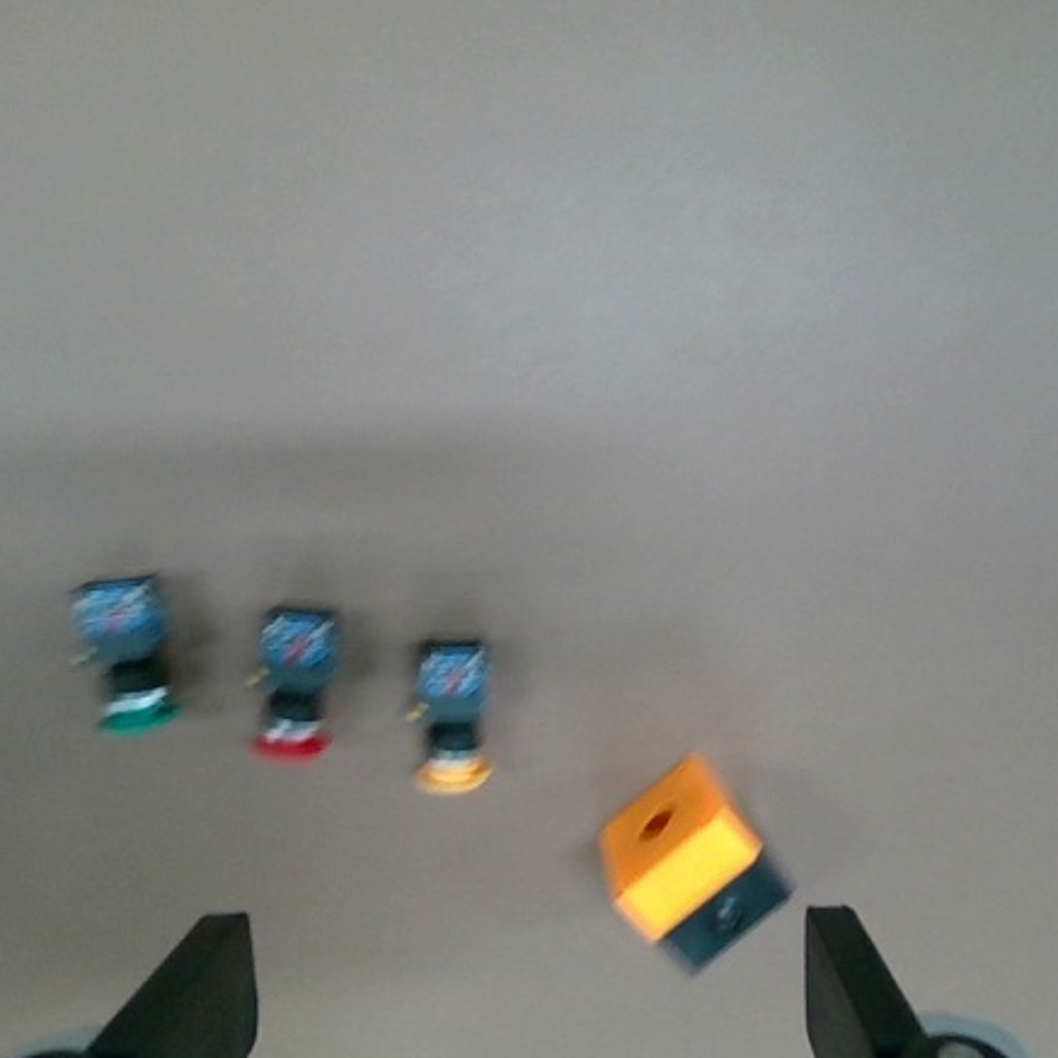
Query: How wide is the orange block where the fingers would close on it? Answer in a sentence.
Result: For the orange block, the width is 8.0 centimetres.
